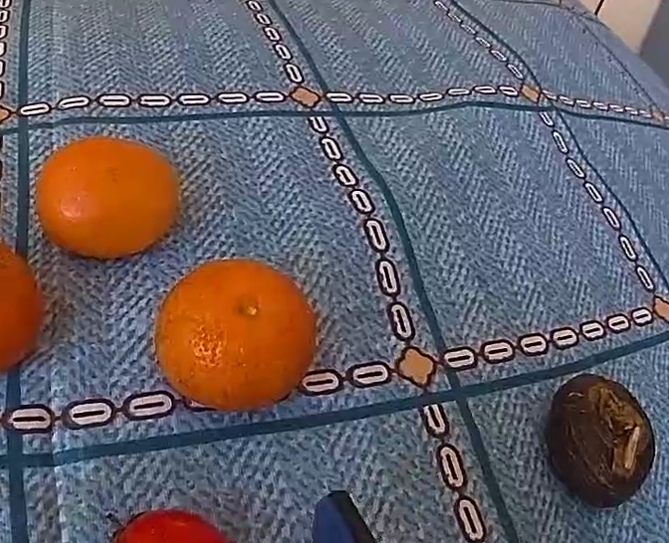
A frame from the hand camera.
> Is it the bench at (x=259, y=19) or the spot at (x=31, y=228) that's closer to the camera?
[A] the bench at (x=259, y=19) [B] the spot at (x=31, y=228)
B
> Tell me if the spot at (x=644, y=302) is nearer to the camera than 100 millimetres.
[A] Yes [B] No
B
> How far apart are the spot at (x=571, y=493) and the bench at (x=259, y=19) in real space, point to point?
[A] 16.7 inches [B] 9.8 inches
B
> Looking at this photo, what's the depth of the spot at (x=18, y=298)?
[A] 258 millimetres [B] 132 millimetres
B
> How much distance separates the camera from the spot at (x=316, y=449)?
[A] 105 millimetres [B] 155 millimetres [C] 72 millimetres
B
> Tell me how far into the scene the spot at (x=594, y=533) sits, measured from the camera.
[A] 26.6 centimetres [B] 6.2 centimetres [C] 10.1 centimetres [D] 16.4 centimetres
D
